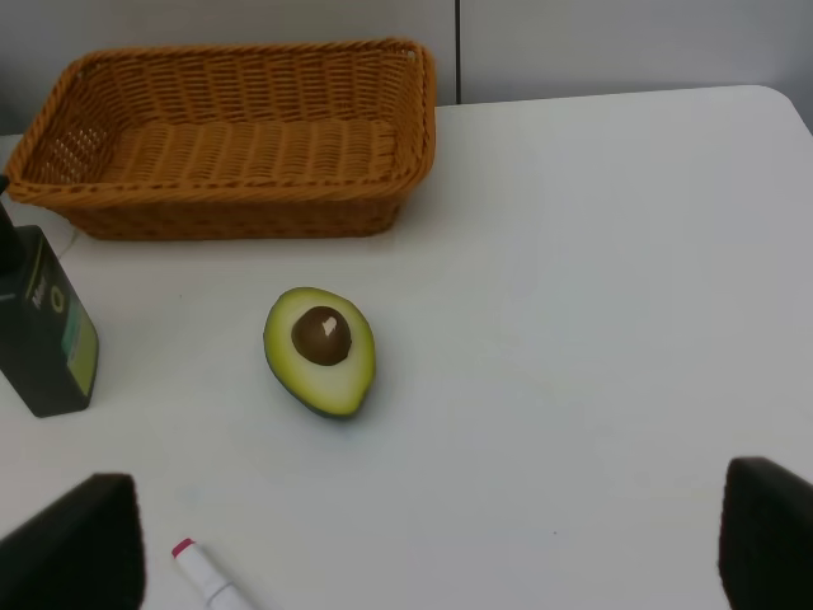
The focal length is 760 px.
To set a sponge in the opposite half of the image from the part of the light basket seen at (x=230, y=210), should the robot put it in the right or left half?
right
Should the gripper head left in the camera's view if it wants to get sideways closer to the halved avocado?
yes
